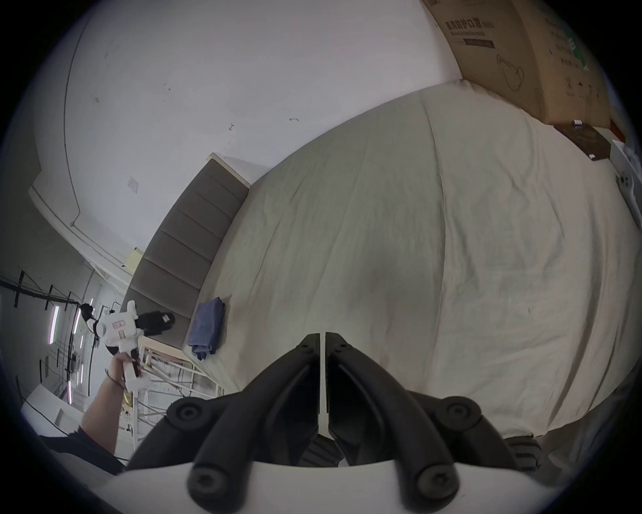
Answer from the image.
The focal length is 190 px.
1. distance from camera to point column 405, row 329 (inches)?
9.3 inches.
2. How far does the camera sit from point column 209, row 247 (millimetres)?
The depth is 943 millimetres.
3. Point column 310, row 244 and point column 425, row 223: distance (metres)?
0.267 metres
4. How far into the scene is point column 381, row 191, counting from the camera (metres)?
Point column 381, row 191 sits about 0.403 metres away.
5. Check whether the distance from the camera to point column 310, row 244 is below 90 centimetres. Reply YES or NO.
YES.
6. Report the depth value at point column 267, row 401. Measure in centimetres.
5.1 centimetres from the camera.
